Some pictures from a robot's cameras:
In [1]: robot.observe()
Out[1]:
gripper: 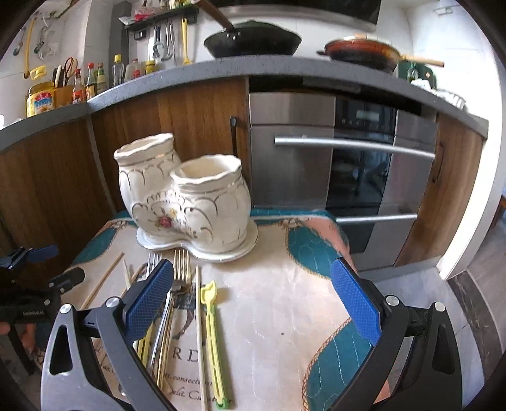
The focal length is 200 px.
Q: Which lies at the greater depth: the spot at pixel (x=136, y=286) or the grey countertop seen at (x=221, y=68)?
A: The grey countertop seen at (x=221, y=68).
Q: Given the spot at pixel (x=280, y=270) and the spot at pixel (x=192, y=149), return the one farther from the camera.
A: The spot at pixel (x=192, y=149).
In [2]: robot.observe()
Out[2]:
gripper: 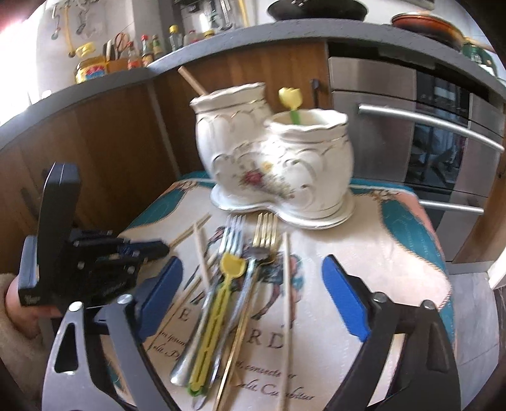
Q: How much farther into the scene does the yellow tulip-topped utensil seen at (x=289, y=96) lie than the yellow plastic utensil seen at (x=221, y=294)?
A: Approximately 3.1 centimeters.
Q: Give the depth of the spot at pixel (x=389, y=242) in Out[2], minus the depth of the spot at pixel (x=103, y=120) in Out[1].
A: -22.4 centimeters.
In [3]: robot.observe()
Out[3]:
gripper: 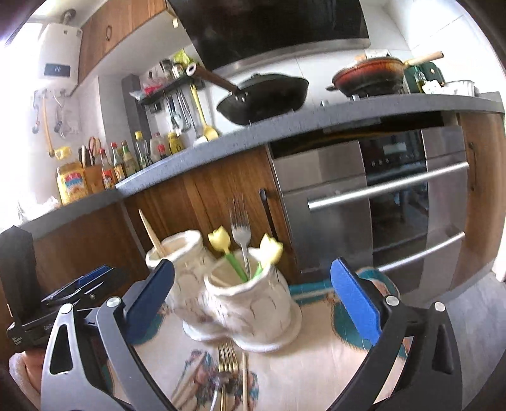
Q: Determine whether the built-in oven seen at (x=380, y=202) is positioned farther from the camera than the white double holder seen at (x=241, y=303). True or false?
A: True.
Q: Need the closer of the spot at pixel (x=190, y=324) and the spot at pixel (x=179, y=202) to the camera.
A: The spot at pixel (x=190, y=324).
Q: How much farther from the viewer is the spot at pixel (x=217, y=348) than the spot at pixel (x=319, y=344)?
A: Approximately 3.7 centimeters.
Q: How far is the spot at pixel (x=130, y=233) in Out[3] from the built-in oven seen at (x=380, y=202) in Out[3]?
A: Approximately 70.6 centimeters.
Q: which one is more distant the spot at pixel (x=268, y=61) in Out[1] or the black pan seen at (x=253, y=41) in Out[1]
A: The black pan seen at (x=253, y=41) in Out[1].
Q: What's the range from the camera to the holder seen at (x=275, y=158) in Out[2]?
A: Approximately 16.9 centimeters.
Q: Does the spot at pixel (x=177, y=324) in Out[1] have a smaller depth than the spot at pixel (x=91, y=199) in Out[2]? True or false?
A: True.
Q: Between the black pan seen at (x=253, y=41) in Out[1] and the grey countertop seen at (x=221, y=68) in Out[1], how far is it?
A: Approximately 26.5 centimeters.
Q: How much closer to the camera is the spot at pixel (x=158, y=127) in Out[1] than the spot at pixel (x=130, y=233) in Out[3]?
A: 11.8 centimeters.
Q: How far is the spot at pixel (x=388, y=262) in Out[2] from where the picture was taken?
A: Approximately 15.1 centimeters.
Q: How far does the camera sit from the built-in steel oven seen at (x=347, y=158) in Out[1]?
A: Approximately 43.7 centimeters.
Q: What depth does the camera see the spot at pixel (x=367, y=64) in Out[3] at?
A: Approximately 41.3 centimeters.
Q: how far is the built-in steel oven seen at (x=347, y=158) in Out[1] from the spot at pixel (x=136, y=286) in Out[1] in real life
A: Approximately 49.7 centimeters.
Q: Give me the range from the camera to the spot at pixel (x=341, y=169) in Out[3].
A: Approximately 38.1 centimeters.
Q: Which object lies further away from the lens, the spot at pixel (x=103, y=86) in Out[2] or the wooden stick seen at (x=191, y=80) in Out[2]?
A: The spot at pixel (x=103, y=86) in Out[2].
